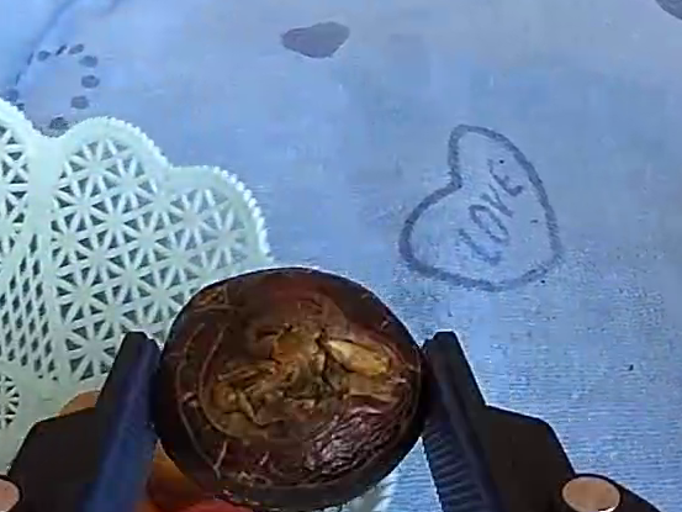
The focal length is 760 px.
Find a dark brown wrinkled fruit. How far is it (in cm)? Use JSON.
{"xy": [289, 394], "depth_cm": 10.2}
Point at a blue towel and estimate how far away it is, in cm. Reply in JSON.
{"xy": [665, 138], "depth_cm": 29.0}
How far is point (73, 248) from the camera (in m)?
0.220
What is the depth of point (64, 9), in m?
0.338
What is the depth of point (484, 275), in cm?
23.8
